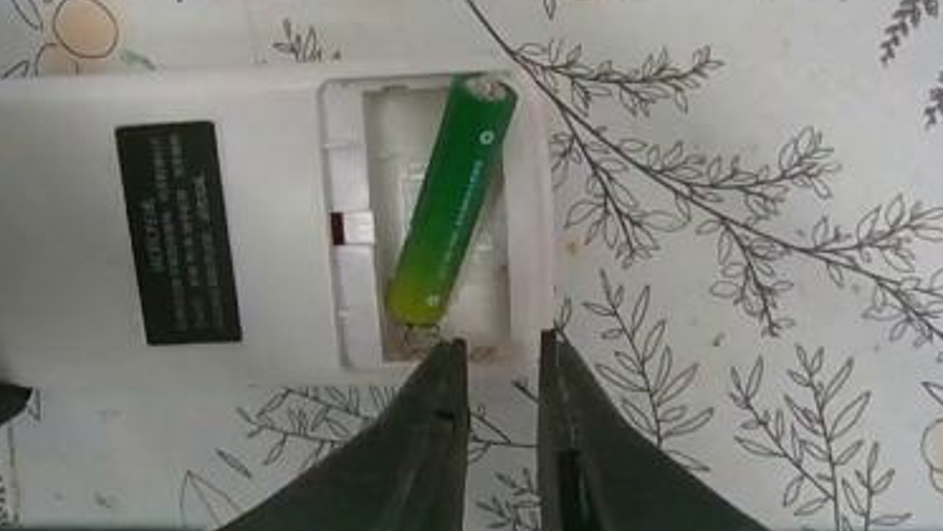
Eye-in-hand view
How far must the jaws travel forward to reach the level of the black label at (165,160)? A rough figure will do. 3 centimeters
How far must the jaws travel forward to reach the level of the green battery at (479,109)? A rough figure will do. 3 centimeters
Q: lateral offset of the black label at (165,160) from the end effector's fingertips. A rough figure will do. left: 5 centimeters
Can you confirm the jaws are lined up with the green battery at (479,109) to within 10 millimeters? no
